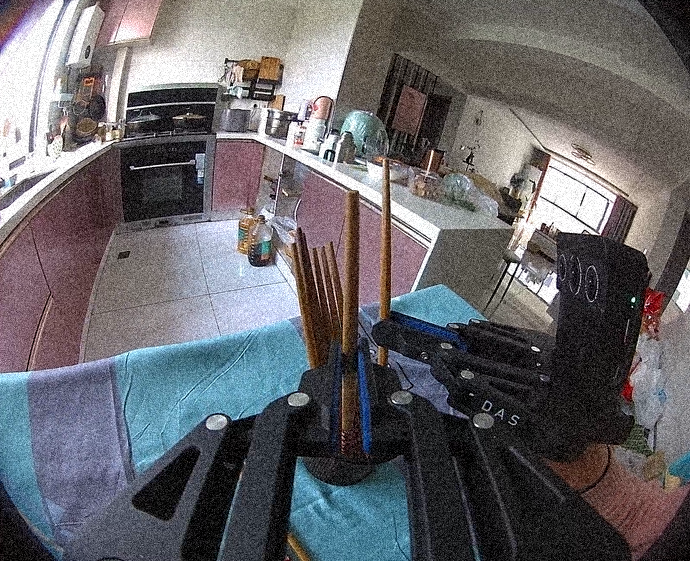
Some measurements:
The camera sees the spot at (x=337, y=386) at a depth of 9cm.
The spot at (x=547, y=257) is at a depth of 365cm.
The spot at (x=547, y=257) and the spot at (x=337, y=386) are 499cm apart.
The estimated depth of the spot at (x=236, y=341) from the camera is 31cm.
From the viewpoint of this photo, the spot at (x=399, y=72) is 273cm away.
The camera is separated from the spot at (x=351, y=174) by 100cm.
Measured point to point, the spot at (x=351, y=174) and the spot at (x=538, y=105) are 390cm apart.
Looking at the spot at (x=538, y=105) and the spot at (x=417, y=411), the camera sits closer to the spot at (x=417, y=411).
